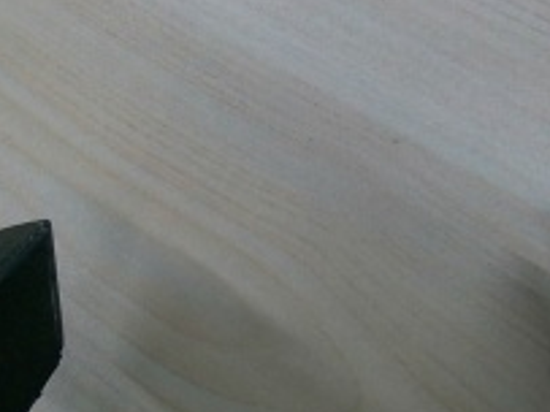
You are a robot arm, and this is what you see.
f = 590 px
Q: i need the depth for the spot at column 307, row 139
A: About 11.5 centimetres.
Q: Along the viewing direction, how far away is the spot at column 120, row 58?
A: About 12.2 centimetres.
Q: How far away from the viewer does the spot at column 486, row 372 sit?
A: About 10.5 centimetres.
